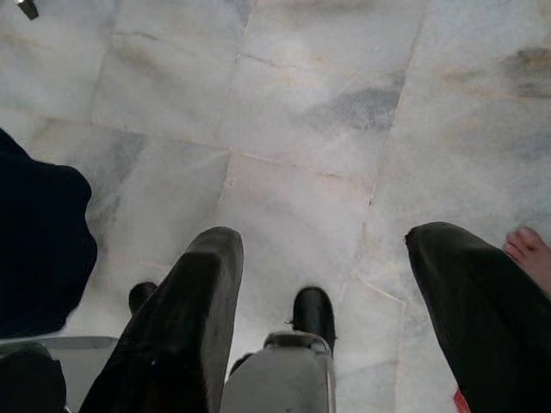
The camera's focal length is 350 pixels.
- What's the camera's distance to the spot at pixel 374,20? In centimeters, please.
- The depth is 66.8 cm.
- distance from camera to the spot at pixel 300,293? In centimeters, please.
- 63.5 cm or so.
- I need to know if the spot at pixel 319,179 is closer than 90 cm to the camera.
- Yep.
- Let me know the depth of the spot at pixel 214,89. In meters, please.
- Looks like 0.697 m.
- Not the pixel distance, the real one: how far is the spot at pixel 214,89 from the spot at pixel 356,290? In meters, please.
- Straight line: 0.477 m.
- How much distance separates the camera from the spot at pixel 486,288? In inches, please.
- I'd say 2.6 in.
